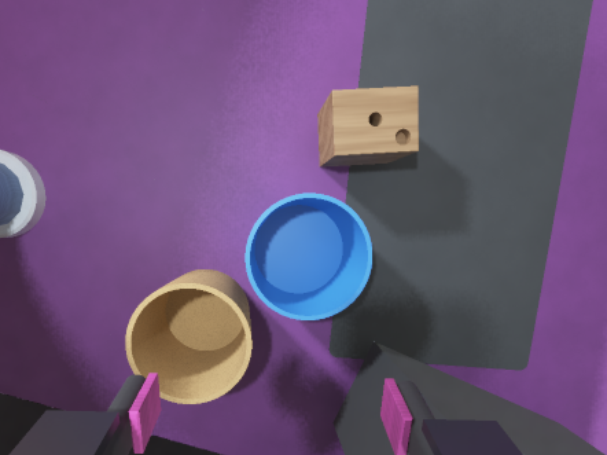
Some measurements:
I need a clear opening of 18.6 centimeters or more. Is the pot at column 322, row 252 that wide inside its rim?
no
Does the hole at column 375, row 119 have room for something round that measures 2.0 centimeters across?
no
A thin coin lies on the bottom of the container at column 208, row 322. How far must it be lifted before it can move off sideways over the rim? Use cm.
10.8 centimeters
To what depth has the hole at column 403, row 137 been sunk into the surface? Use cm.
1.2 centimeters
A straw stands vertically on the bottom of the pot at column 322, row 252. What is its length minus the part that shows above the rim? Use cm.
8.3 centimeters
